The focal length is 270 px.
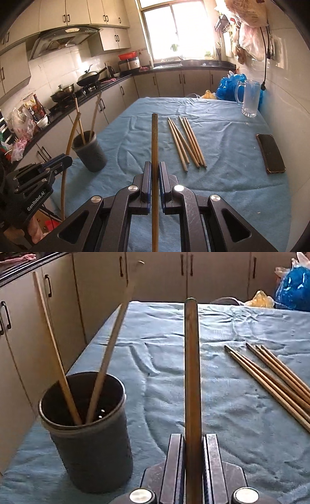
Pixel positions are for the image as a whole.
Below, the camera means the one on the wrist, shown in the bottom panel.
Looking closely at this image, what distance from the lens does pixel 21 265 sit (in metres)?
1.146

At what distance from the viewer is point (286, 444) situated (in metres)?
0.300

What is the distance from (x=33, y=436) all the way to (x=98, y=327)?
1593 mm

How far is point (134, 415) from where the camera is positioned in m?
0.363

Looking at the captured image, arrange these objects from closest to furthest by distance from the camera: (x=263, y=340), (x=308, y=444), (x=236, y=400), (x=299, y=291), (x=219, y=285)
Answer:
(x=308, y=444), (x=236, y=400), (x=263, y=340), (x=299, y=291), (x=219, y=285)

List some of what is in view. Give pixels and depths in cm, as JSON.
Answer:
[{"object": "dark holder", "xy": [89, 430], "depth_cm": 21.5}]

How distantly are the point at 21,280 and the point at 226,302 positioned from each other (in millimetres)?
930

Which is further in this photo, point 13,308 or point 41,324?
point 41,324

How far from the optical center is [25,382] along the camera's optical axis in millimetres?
1243

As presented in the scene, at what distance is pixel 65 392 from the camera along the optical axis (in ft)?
0.824

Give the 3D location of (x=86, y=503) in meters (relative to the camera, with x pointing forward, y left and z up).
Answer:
(0.254, 0.073, -0.127)

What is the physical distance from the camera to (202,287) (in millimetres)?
1560

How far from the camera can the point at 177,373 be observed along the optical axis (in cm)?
43.8

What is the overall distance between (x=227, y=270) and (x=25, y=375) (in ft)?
4.070

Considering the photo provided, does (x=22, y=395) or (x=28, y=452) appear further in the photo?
(x=22, y=395)

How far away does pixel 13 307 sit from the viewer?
1096mm

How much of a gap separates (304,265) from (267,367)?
1043 mm

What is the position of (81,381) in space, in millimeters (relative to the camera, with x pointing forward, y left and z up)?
(269, 74, -4)
